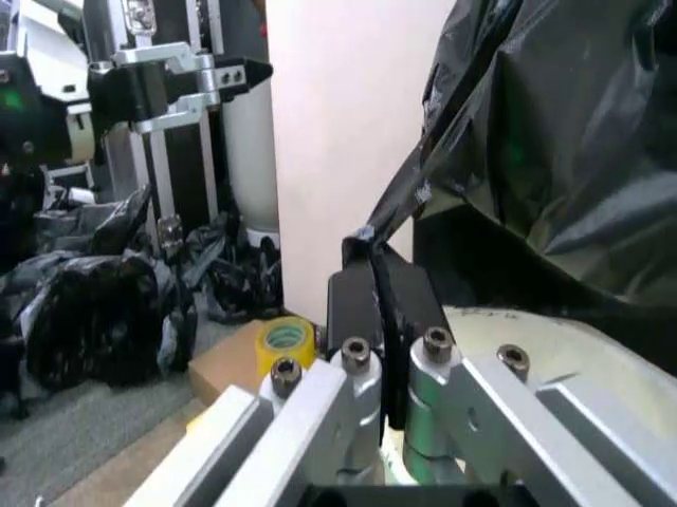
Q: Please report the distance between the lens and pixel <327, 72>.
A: Approximately 67.0 cm.
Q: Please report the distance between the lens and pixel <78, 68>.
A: Approximately 19.4 cm.
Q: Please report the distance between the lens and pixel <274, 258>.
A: Approximately 111.9 cm.
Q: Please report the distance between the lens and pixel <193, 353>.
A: Approximately 84.9 cm.
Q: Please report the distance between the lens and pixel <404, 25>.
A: Approximately 55.1 cm.
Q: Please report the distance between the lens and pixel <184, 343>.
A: Approximately 76.8 cm.
